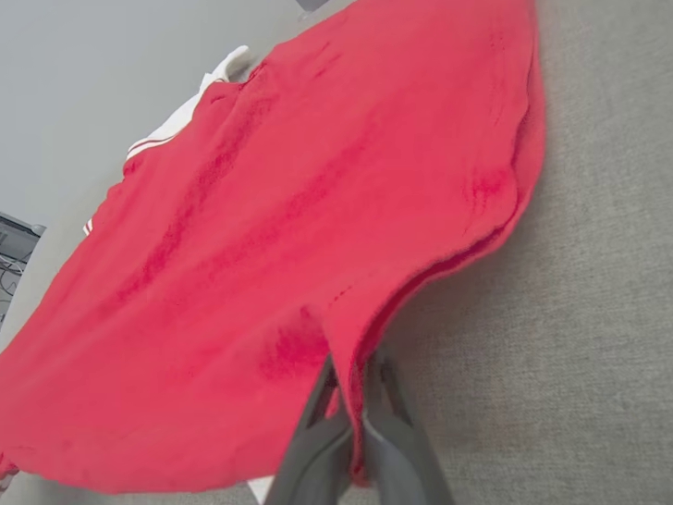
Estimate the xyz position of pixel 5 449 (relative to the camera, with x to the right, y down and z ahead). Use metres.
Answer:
(-0.172, 0.102, 0.234)

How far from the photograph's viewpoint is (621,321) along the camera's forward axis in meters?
0.132

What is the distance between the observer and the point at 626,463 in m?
0.118

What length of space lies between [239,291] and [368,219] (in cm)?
7.5

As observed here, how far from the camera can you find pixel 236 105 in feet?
1.008

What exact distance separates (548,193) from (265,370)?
124 millimetres

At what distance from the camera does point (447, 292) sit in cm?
17.1

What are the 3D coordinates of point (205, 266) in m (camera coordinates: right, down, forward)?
(-0.068, 0.008, 0.244)

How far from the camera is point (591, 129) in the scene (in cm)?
16.2

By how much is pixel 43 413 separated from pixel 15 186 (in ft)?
3.286

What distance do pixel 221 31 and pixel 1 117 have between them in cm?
47.5

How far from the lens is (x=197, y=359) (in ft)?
0.710

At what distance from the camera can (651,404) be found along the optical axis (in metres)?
0.119

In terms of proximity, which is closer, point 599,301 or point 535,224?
point 599,301

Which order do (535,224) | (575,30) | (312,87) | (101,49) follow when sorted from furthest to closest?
(101,49) → (312,87) → (575,30) → (535,224)

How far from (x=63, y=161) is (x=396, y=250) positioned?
3.300 ft

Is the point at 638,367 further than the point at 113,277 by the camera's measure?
No

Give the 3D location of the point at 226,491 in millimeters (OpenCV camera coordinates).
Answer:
(-51, 111, 208)

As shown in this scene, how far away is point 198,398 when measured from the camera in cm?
19.8

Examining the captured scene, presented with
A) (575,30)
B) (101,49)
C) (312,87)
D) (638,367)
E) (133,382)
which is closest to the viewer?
(638,367)

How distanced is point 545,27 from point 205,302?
0.662ft

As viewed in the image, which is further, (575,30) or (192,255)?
(192,255)

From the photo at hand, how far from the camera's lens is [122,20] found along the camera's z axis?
695 mm
